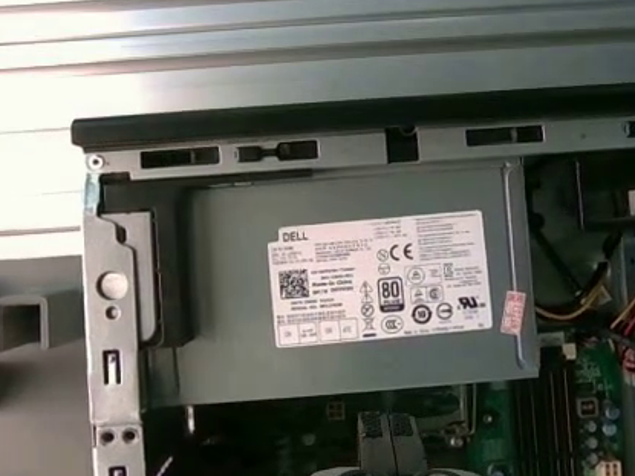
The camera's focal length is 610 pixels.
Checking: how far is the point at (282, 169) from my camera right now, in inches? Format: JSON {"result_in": 8.1}
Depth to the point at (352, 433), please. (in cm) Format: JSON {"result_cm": 35.0}
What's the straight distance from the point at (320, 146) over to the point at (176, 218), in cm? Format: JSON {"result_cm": 5.5}
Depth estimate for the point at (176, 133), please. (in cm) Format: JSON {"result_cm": 20.7}
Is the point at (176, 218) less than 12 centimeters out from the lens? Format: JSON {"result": false}
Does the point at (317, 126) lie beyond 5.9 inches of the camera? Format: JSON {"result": true}
